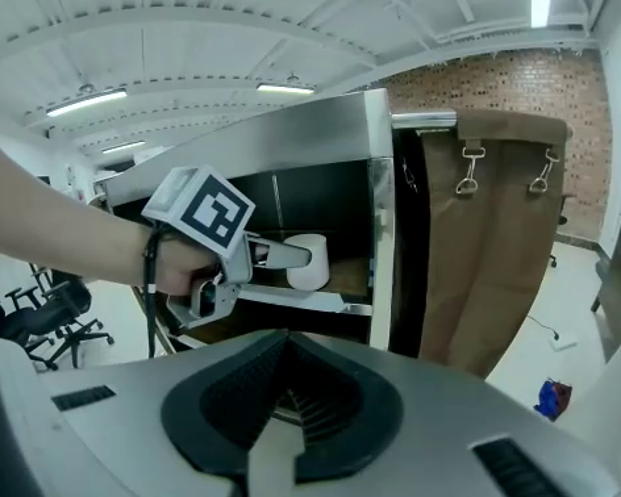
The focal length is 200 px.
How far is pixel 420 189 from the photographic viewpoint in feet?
0.874

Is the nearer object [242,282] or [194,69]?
[242,282]

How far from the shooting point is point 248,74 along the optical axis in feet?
8.888

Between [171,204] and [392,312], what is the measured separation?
12.74 inches

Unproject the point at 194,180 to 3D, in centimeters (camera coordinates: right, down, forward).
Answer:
(-9.8, -5.7, 14.6)

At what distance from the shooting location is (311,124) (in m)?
0.213

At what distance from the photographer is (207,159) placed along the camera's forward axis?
267 mm

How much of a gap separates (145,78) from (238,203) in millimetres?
3856

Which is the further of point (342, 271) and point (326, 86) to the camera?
point (326, 86)

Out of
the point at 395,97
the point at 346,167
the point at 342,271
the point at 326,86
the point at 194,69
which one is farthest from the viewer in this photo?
the point at 326,86

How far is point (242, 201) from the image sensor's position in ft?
0.608

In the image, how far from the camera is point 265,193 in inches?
29.65

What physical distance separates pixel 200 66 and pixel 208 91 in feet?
3.247

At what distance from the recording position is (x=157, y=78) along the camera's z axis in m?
1.936

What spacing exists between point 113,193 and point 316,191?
64.7 cm

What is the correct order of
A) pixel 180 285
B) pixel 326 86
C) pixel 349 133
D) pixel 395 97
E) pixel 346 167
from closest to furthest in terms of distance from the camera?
pixel 180 285, pixel 349 133, pixel 346 167, pixel 395 97, pixel 326 86

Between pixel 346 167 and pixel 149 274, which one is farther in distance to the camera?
pixel 346 167

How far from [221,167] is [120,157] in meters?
6.450

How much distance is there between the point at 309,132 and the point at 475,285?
0.343 metres

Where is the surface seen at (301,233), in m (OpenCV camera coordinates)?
(-0.033, -0.058, 0.759)

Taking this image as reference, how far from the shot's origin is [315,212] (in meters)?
0.721

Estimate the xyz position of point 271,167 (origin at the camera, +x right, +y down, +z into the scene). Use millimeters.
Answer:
(-51, -108, 248)

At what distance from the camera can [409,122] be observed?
0.193 metres
